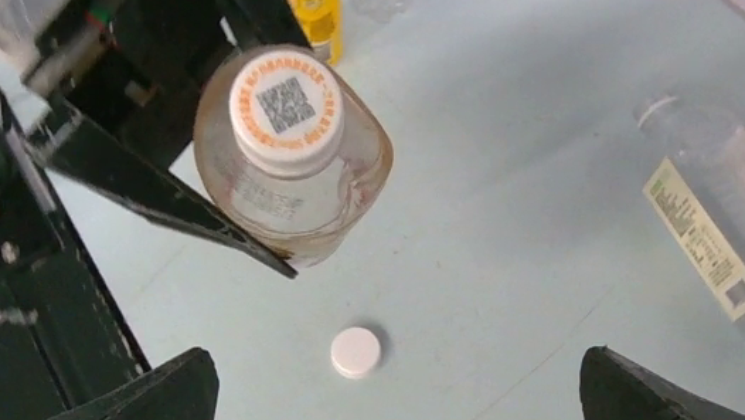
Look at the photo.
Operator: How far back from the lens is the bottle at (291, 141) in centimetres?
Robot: 15.3 cm
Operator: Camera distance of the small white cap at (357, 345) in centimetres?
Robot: 48.2 cm
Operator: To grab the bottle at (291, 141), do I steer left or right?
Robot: Left
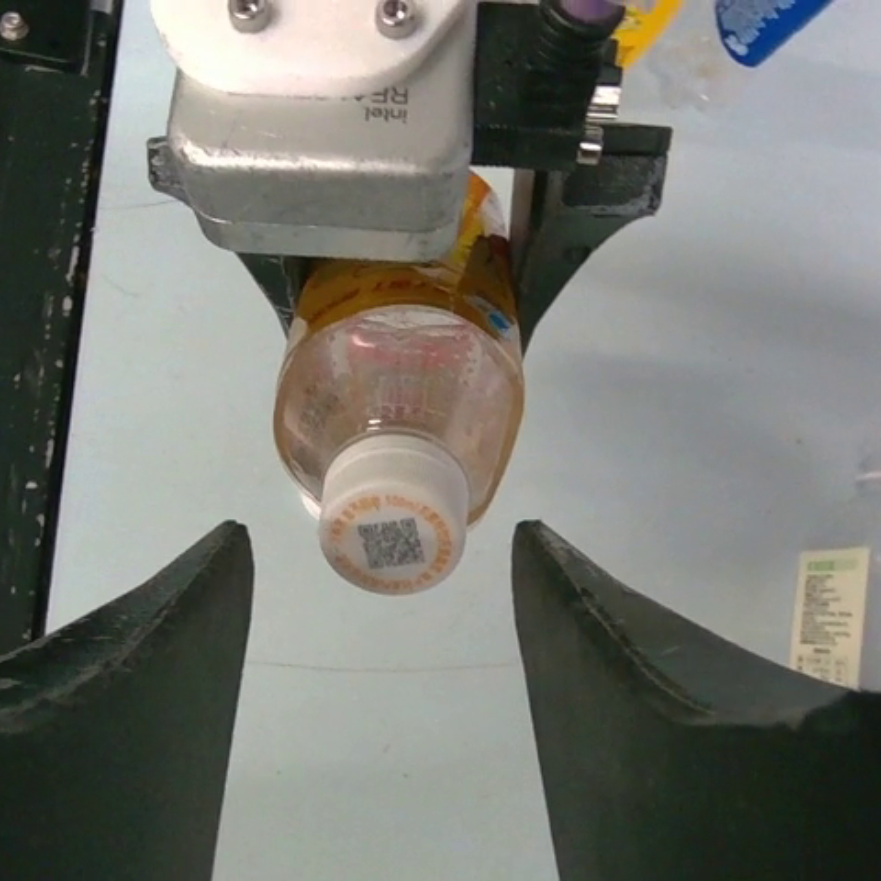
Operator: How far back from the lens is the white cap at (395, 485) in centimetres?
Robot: 15.1 cm
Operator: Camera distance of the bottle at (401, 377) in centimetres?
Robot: 17.1 cm
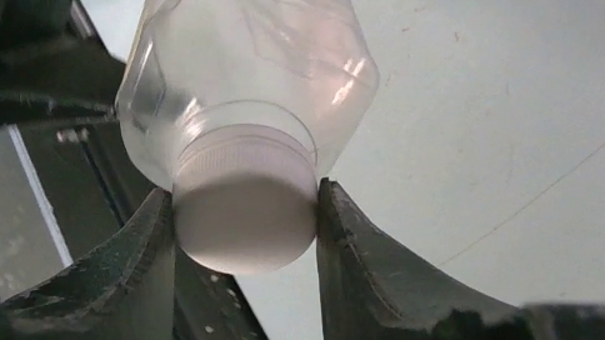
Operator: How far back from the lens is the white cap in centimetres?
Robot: 13.1 cm
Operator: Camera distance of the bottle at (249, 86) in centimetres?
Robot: 15.8 cm
